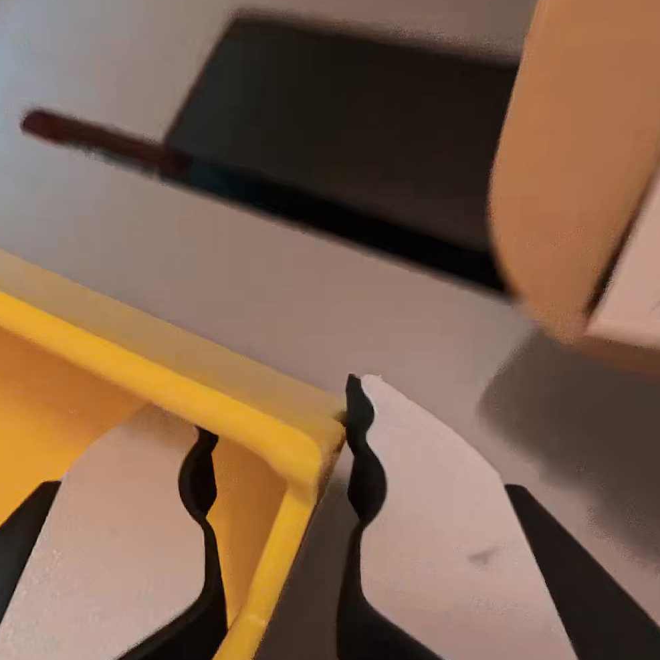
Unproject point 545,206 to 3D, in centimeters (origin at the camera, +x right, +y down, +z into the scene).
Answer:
(4.8, -2.6, 13.3)

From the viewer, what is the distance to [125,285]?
0.308 m

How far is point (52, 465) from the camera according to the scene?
205 mm

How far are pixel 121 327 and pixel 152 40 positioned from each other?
0.320 m

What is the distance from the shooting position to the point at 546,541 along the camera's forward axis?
0.081 meters

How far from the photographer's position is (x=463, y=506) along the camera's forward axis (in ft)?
0.285

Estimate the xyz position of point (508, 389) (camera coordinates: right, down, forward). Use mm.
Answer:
(77, 29, 241)

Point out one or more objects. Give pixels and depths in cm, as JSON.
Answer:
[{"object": "flat black rectangle", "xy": [335, 124], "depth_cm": 31.4}, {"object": "pale tabletop", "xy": [161, 228], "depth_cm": 31.7}, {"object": "thin brown stick", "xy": [91, 138], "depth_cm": 36.3}, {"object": "yellow plastic bin", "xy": [57, 318], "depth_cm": 9.2}]

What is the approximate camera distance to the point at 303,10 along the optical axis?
13.73 inches

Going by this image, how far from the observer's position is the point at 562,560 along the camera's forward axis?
0.255ft

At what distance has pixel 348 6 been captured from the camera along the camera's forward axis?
34.1cm

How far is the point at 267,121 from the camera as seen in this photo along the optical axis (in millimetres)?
326
